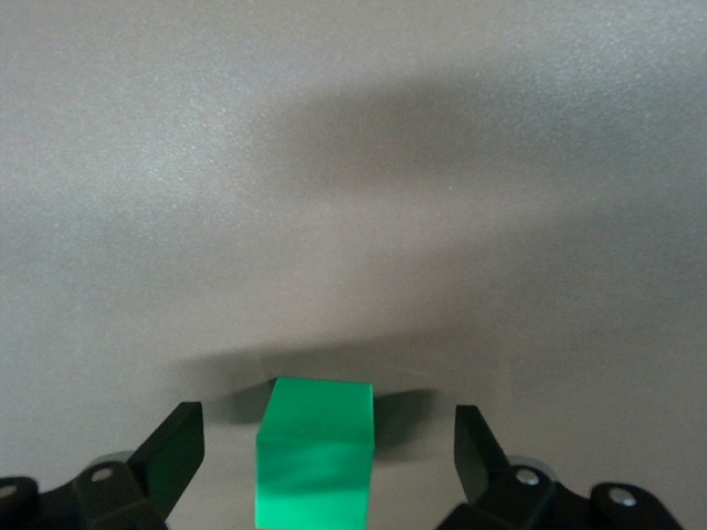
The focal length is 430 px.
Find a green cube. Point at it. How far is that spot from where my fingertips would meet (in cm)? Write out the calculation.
Where the fingertips would meet: pixel (330, 431), depth: about 16.4 cm
Green cube: pixel (315, 436), depth: about 12.7 cm
Forward = object depth - fingertip depth = 12.7 - 16.4 = -3.7 cm
Right of the fingertips: about -0.2 cm
Down from the fingertips: about -1.3 cm
Straight-line distance = sqrt(forward^2 + right^2 + down^2) = sqrt((-3.7)^2 + (-0.2)^2 + (-1.3)^2) = 3.9 cm
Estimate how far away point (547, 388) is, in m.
0.15
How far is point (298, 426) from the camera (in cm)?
13.1
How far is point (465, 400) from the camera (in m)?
0.15
